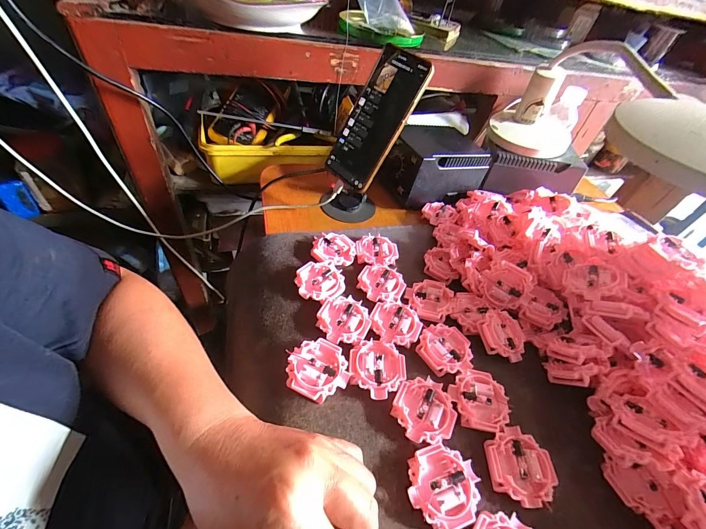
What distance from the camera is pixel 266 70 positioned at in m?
0.42

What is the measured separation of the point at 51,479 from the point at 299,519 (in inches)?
7.77

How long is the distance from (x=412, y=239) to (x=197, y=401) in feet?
1.06

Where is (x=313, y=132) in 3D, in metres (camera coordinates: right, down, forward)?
(-0.073, -0.241, 0.581)

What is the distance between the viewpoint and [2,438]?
0.621ft

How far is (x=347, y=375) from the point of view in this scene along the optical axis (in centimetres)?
28.6

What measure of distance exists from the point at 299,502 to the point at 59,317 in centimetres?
22.4

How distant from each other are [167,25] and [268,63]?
0.383 ft

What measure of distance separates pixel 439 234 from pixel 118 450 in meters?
0.45

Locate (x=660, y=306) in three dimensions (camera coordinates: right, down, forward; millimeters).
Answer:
(286, 39, 295)

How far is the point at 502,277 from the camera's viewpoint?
1.158 ft

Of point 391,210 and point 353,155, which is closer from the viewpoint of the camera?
point 353,155

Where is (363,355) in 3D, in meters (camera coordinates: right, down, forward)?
(0.010, 0.085, 0.297)

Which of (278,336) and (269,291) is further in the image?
(269,291)

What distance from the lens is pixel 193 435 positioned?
0.690 feet

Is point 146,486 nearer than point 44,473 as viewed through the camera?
No

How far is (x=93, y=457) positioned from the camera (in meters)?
0.32

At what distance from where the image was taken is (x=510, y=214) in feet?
1.38

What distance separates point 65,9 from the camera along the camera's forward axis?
0.34 metres

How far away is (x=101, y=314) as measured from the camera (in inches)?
10.86

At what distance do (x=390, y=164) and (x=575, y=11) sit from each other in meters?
0.57

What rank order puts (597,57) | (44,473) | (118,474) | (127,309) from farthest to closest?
(597,57) > (118,474) > (127,309) > (44,473)

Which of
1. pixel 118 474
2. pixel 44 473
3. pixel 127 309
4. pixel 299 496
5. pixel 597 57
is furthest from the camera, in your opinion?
pixel 597 57
